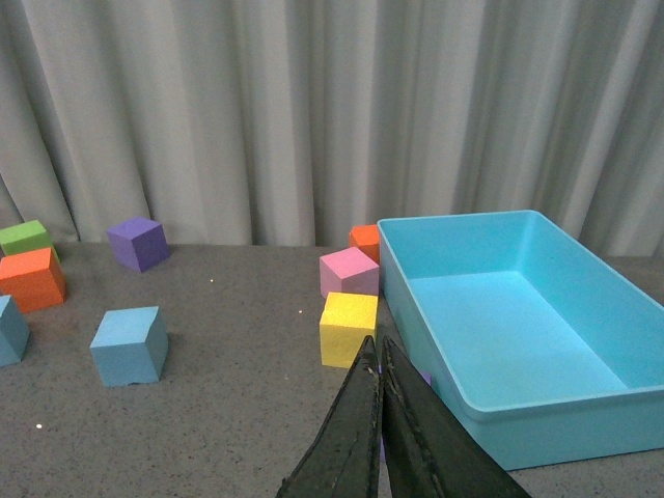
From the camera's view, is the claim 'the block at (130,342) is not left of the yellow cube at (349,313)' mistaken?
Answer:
Yes.
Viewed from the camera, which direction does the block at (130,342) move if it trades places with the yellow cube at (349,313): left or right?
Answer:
Right.
